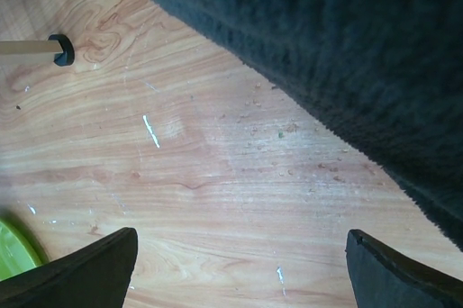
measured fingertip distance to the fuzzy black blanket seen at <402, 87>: 4 inches
